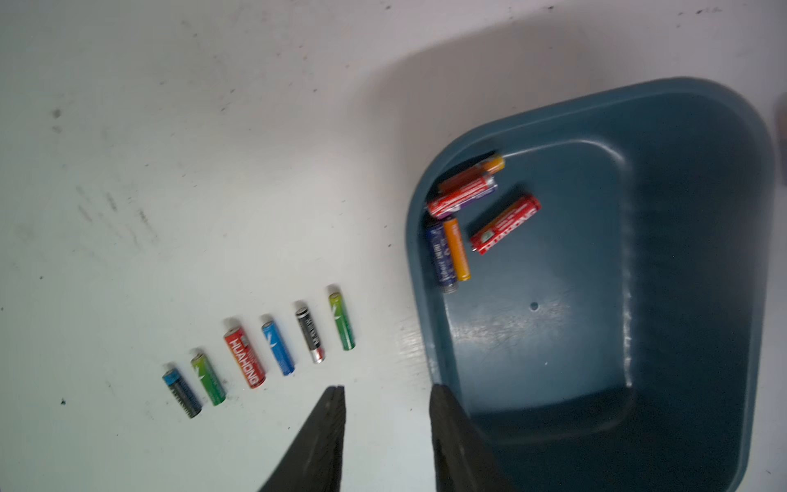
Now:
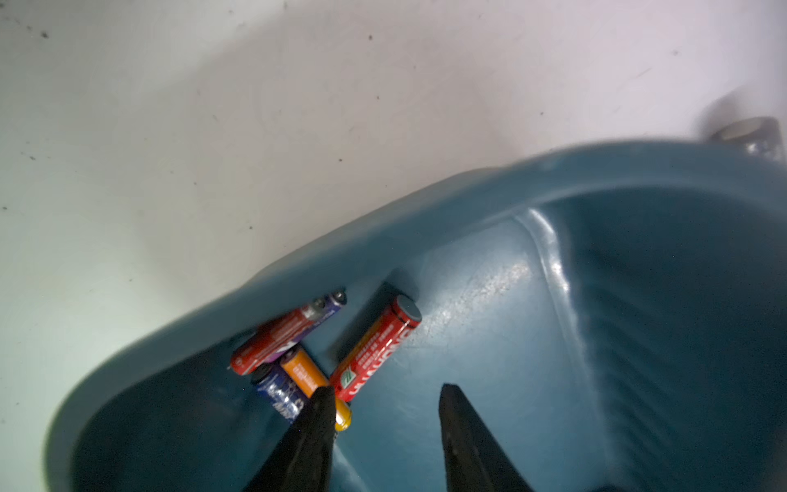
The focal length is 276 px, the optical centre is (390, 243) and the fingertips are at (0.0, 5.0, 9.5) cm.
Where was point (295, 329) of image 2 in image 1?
[476, 190]
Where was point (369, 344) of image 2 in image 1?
[506, 215]
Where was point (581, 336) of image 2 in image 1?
[628, 246]
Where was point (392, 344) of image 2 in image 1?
[522, 217]
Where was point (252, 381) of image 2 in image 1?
[424, 226]
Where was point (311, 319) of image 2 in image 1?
[488, 185]
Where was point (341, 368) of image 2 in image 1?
[481, 231]
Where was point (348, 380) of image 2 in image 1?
[487, 237]
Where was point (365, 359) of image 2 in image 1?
[502, 224]
